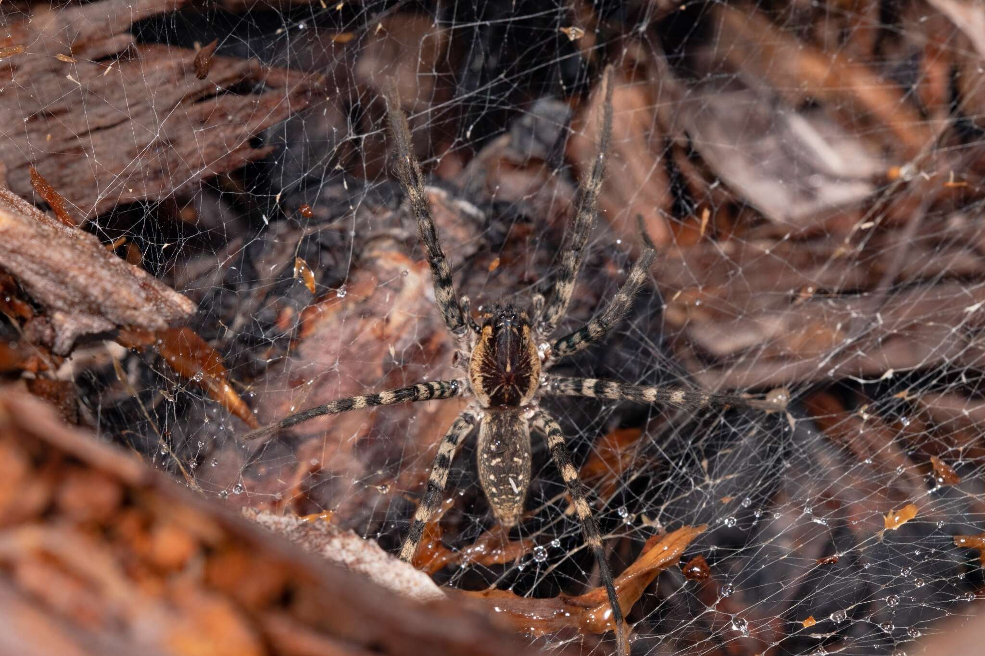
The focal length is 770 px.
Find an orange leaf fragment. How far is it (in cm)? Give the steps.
Position in the image: (595, 598)
Endpoints: (510, 624), (705, 527)
Size in the image = sqrt((705 - 510)^2 + (624 - 527)^2) = 218 px
True size ≈ 1.3 cm
Depth = focal length * true size / size in the image = 770 * 1.3 / 218 = 4.6 cm
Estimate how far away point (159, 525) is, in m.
0.024
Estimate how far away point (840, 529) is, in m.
0.046
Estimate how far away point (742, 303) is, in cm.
5.2
